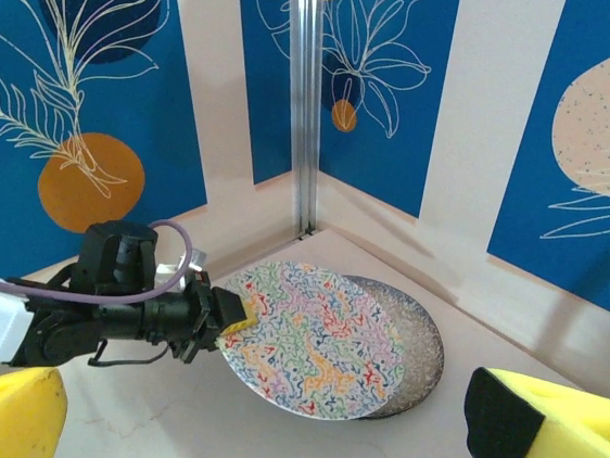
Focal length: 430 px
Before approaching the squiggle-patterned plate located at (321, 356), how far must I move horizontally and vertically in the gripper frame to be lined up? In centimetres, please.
7.0 right, then 29.3 down
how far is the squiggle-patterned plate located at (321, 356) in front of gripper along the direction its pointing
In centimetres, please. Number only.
33.4
